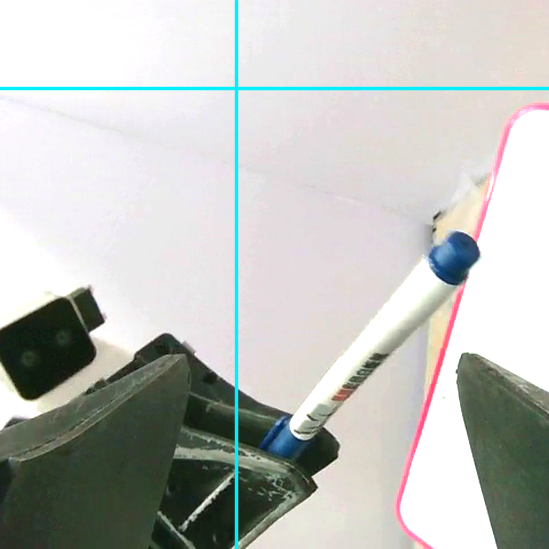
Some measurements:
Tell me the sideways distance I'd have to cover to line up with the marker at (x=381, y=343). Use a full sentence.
The lateral shift required before the jaws line up with the marker at (x=381, y=343) is 0.016 m to the right.
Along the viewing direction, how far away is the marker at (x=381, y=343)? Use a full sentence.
The marker at (x=381, y=343) has a depth from the camera of 0.131 m.
